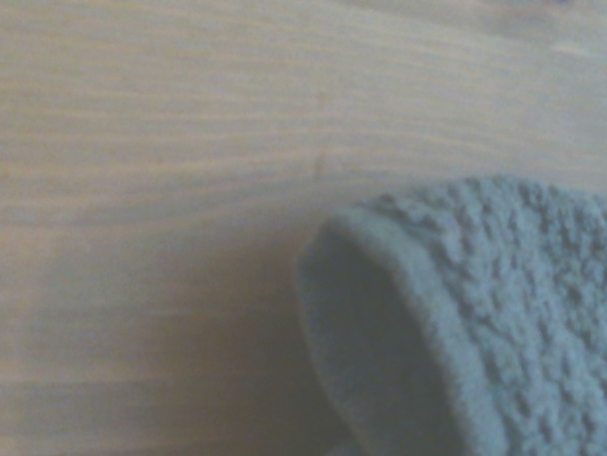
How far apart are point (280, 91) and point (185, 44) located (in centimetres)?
1.6

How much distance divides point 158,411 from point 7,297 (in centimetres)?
2.4

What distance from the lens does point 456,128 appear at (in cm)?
16.4

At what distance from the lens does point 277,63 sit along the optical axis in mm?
144

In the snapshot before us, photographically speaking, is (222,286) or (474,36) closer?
(222,286)

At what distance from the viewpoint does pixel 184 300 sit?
0.420ft

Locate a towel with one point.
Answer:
[582, 419]

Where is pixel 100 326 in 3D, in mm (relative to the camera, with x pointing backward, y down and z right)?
(-121, 12, -25)

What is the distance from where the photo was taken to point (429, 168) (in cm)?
15.8

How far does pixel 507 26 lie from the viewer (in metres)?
0.17

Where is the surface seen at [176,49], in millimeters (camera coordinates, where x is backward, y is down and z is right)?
(-134, -24, -17)

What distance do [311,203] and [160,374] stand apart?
3.5cm

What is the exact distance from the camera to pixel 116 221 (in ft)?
0.41

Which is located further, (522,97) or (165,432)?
(522,97)

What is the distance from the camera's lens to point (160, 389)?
0.406 feet

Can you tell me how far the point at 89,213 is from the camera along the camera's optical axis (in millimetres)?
123

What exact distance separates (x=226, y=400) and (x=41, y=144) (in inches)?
1.59
